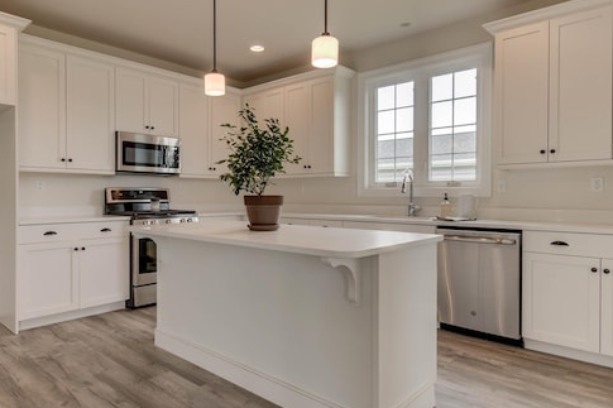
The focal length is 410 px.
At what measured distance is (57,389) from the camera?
223 cm

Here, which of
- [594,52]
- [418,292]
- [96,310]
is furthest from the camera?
[96,310]

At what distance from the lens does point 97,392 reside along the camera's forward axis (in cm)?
222

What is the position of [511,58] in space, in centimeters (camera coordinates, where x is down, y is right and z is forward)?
(-115, 161, 334)

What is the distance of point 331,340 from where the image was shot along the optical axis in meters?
1.97

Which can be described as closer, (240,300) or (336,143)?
(240,300)

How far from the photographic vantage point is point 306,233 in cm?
228

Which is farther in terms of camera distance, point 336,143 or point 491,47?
point 336,143

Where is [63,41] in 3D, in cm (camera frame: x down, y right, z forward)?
(-165, -245, 390)

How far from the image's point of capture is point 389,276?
6.19ft

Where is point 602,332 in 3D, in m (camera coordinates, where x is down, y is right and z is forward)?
(0.82, 1.88, 2.79)

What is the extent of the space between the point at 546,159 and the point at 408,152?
1.33m

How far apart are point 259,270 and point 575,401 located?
6.02 feet

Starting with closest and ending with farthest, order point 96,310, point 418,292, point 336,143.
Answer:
1. point 418,292
2. point 96,310
3. point 336,143

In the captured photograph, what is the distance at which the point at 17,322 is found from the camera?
3075 millimetres

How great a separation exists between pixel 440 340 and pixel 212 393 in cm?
183

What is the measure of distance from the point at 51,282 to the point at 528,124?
4081 mm

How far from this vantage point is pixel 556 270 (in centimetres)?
295

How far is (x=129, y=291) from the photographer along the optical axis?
3893 millimetres

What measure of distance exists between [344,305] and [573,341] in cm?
192

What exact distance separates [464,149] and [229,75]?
127 inches

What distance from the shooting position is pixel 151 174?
4449 millimetres

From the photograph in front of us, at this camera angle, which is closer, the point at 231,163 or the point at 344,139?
the point at 231,163
